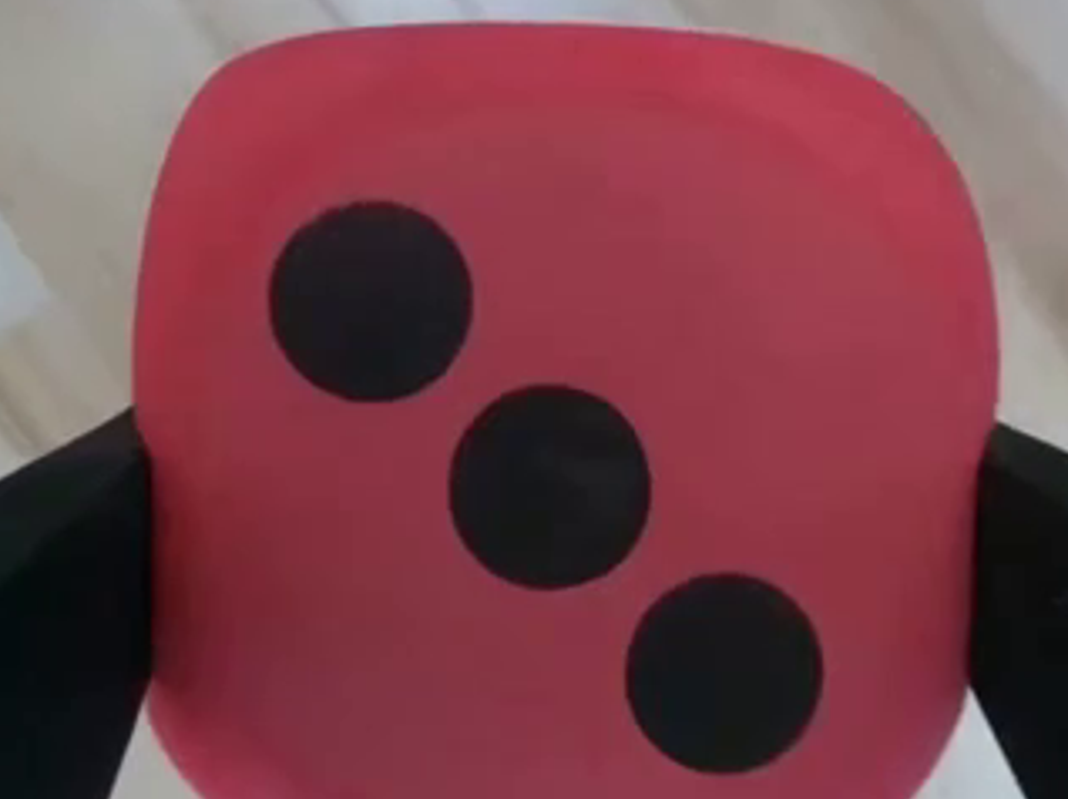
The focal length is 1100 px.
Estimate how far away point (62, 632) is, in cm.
7.8
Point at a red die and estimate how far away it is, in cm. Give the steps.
Pixel: (555, 478)
Opposite edges: (152, 443), (982, 443)
Size in the image = 982 - 152 = 830 px
Real size ≈ 7.0 cm
Distance from the camera = focal length · real size / size in the image = 1100 · 7.0 / 830 = 9.3 cm
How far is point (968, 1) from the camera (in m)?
0.183
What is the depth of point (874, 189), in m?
0.091
